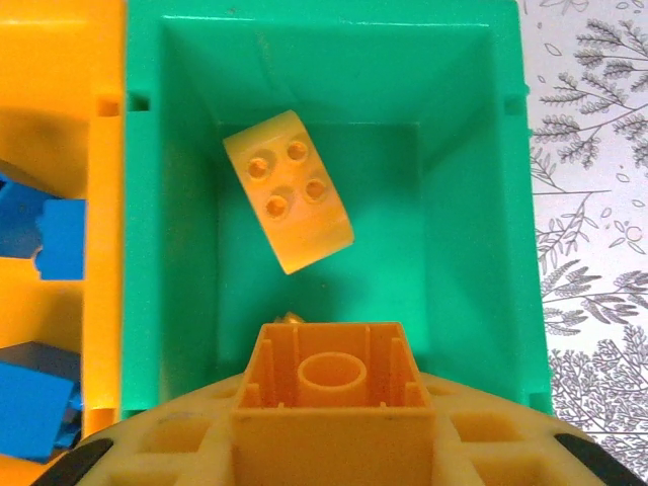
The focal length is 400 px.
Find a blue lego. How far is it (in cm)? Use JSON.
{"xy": [42, 405], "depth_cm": 14.6}
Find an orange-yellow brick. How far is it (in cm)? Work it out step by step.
Pixel: (279, 169)
Edge pixels: (258, 125), (323, 257)
Size in pixels = sqrt((323 - 258)^2 + (257 - 125)^2) = 147 px
True size: about 5.8 cm
Distance from the camera = focal length * true size / size in pixels = 400 * 5.8 / 147 = 15.8 cm
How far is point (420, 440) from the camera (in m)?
0.061
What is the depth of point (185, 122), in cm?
13.6
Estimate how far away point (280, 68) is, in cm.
14.2
